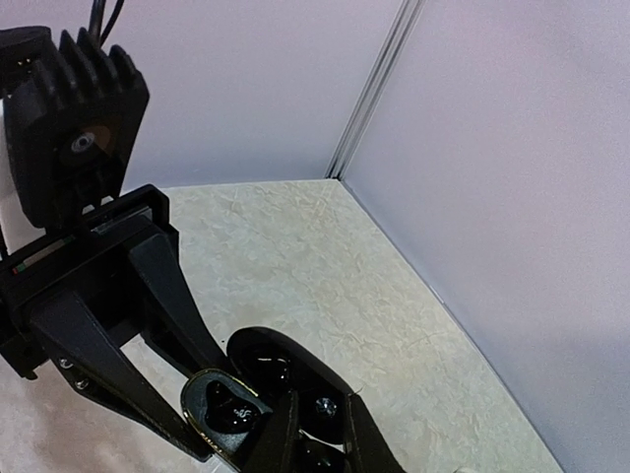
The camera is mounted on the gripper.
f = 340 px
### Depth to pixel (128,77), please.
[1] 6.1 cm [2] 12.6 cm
[1] 6.1 cm

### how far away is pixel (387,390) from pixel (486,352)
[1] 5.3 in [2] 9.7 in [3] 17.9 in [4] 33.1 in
[2] 9.7 in

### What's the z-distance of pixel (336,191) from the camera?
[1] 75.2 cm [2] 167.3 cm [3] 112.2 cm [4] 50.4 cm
[1] 75.2 cm

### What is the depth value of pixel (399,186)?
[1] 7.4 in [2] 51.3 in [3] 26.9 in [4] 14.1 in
[3] 26.9 in

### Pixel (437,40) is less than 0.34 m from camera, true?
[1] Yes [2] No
[2] No

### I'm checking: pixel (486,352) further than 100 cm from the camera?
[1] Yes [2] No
[2] No

